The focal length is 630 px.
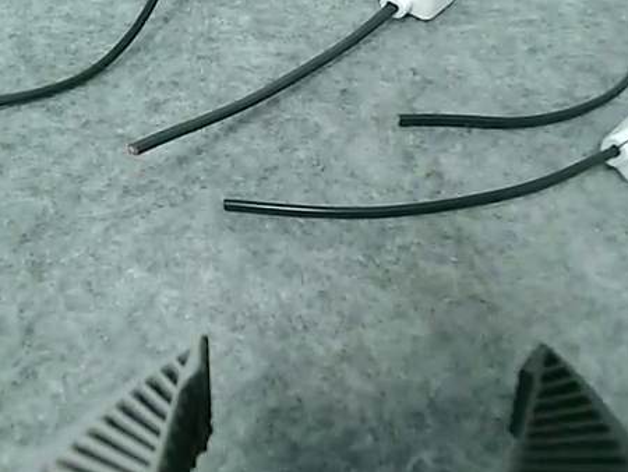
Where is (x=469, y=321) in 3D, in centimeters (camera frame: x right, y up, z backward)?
(4.2, -2.3, -17.1)

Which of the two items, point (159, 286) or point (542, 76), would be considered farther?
point (542, 76)

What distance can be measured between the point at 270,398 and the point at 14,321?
0.070 meters

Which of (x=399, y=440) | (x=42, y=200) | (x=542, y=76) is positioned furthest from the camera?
(x=542, y=76)

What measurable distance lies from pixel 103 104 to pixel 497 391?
0.464ft

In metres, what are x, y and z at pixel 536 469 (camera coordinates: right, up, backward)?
(0.033, -0.034, -0.095)

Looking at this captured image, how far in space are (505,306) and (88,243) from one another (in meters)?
0.116

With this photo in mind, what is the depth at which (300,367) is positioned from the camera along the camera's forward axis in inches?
6.36

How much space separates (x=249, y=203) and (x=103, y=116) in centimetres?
5.5

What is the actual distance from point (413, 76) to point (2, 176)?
0.429 feet

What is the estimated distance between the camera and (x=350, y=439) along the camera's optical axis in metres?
0.155

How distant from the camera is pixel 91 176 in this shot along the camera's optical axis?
18.2 centimetres

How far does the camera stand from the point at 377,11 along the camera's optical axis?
0.721 feet

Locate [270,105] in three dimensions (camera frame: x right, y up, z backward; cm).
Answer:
(-1.4, 4.1, -19.8)

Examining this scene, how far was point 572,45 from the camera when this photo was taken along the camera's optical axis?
8.70 inches

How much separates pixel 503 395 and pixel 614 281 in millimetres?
48

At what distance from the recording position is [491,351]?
168mm

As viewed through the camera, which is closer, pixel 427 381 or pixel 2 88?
pixel 427 381

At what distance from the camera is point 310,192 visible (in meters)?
0.185

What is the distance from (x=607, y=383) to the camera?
0.550 ft

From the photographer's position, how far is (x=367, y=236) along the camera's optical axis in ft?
0.591

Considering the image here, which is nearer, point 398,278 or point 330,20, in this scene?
point 398,278

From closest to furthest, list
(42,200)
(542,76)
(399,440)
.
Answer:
(399,440) < (42,200) < (542,76)
